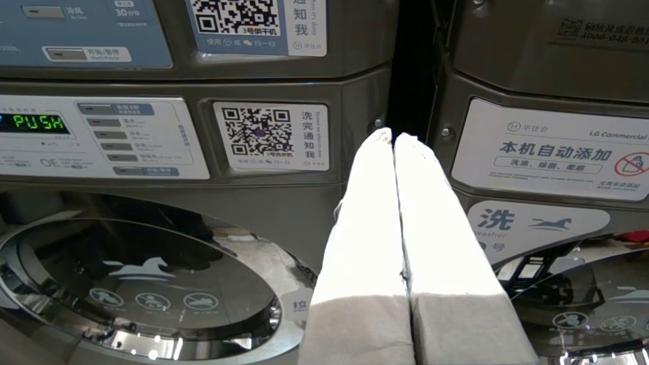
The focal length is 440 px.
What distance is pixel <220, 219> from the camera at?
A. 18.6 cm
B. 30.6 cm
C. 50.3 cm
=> C
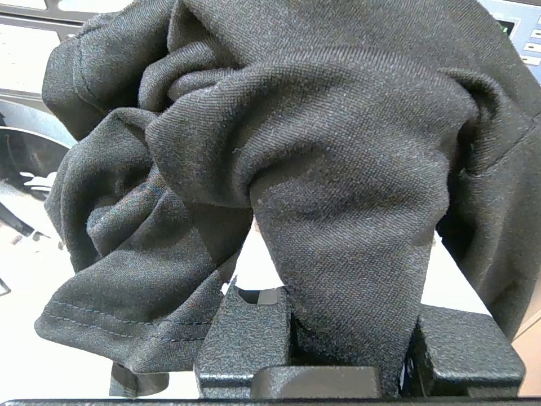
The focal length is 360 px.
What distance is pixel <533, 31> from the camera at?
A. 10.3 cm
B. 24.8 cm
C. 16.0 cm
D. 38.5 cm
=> D
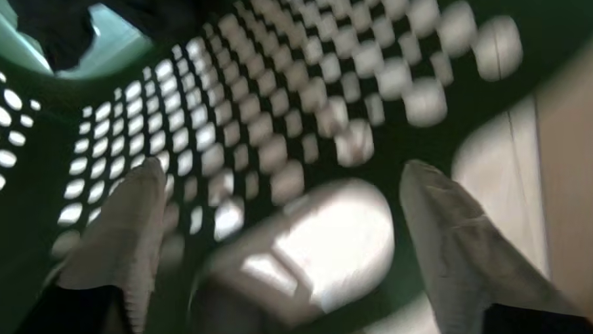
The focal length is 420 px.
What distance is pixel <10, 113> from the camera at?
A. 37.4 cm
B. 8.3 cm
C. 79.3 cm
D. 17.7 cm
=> A
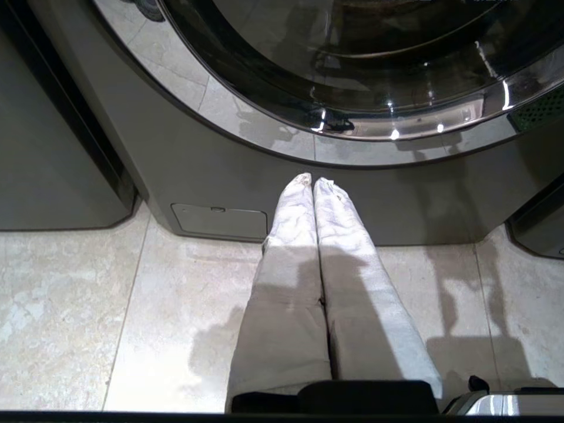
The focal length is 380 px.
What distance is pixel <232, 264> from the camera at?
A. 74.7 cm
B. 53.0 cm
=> A
